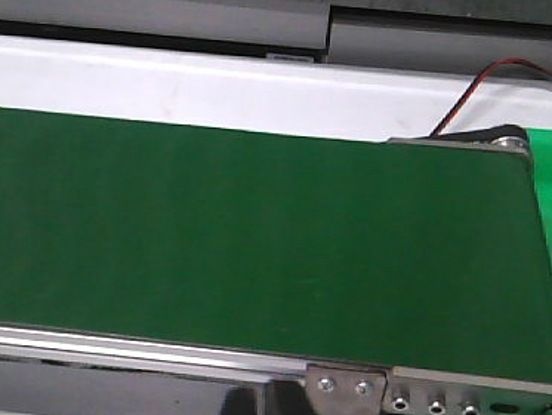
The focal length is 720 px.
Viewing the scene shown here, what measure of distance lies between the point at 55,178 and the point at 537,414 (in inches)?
9.58

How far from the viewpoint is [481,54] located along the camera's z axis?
1.710ft

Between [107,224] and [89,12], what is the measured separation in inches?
10.09

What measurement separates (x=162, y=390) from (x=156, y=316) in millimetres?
47

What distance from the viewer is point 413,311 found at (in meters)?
0.307

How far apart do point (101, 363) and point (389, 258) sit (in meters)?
0.135

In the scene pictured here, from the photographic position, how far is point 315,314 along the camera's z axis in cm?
30.5

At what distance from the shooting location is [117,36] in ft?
1.796

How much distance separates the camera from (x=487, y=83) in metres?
0.523

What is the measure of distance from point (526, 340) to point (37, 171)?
240 mm

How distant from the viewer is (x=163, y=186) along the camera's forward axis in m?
0.355

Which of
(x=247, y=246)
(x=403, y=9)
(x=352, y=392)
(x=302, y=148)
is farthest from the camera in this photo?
(x=403, y=9)

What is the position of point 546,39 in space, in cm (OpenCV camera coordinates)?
(18.6, -11.5, 50.9)

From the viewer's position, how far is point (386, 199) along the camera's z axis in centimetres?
35.4

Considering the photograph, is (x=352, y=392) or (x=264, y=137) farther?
(x=264, y=137)

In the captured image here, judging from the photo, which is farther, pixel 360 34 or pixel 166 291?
pixel 360 34

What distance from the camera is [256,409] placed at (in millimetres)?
103

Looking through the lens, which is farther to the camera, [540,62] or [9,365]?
[540,62]

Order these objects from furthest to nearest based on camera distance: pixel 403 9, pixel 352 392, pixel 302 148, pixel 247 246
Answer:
pixel 403 9
pixel 302 148
pixel 247 246
pixel 352 392

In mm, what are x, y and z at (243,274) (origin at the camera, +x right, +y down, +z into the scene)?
(-14, 30, 318)

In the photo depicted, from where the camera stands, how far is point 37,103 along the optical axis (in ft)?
1.639

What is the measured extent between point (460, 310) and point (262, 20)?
0.293 m

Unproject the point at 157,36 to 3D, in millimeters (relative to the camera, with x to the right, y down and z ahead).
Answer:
(-88, -126, 544)
